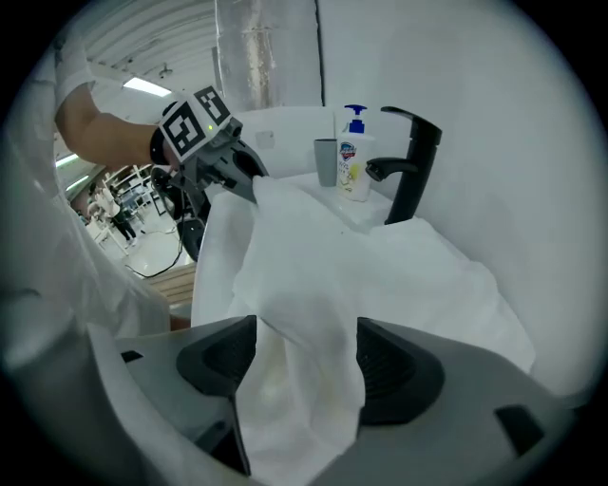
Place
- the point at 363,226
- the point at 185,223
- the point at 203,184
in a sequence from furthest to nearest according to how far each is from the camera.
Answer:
the point at 185,223
the point at 363,226
the point at 203,184

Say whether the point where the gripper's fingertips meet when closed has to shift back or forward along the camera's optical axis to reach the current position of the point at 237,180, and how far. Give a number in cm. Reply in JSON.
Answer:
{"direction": "forward", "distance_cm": 8.0}

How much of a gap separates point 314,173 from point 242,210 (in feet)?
0.961

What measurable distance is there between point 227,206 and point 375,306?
1.235ft

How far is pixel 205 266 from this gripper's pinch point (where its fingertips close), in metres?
0.171

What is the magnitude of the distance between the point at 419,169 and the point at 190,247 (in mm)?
1438

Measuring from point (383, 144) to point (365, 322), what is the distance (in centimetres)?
39.7

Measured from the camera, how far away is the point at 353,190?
29.7cm

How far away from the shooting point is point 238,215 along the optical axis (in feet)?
0.996

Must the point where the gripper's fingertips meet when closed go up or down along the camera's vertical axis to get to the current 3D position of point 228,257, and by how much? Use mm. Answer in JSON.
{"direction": "up", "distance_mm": 35}

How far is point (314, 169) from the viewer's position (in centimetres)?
51.4

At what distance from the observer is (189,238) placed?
985mm

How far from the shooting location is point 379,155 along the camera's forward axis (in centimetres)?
30.7

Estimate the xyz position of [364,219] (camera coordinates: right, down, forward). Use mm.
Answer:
(118, -53, 268)

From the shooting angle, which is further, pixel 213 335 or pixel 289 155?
pixel 289 155

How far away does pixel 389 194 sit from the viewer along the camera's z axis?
312mm

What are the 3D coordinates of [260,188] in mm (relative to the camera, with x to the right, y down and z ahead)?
(-65, -87, 199)

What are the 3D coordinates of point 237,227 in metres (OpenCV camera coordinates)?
(-0.135, -0.039, 0.273)

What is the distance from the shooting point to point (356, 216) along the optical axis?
0.910ft

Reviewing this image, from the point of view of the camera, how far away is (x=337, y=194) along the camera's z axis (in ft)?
1.141

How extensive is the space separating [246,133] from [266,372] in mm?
573

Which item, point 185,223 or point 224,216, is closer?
point 224,216

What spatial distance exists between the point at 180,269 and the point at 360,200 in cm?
198.5

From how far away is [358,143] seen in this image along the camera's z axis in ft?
0.750

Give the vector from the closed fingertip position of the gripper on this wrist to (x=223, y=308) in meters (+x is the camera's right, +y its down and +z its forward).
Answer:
(-0.093, 0.024, 0.049)

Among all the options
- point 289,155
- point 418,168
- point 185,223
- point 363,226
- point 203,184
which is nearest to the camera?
point 418,168

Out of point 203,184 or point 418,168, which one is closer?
point 418,168
